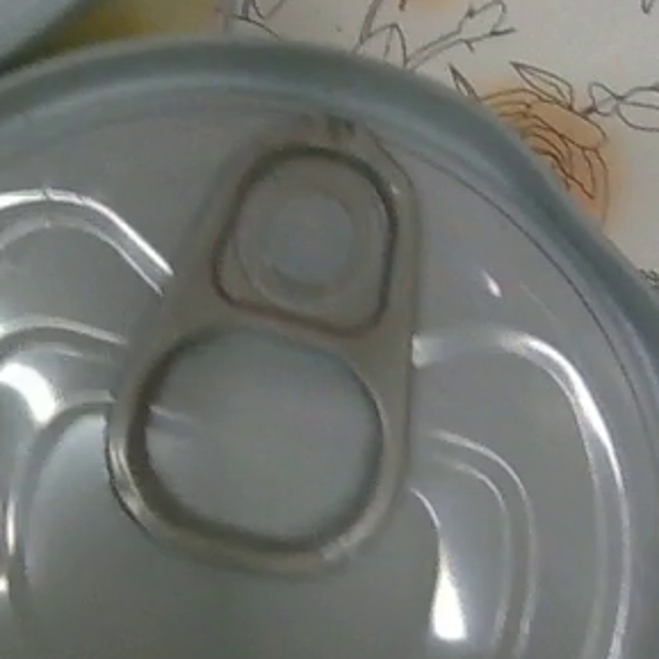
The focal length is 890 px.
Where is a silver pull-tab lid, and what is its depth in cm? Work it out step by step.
Position in the image: (302, 254)
Edge pixels: (249, 569), (275, 143)
Size in the image = sqrt((275 - 249)**2 + (569 - 143)**2) = 427 px
Real size ~ 3.6 cm
Distance = focal length * real size / size in the image = 890 * 3.6 / 427 = 7.5 cm
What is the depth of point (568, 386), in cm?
7.7
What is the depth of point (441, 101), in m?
0.081
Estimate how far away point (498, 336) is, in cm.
7.8
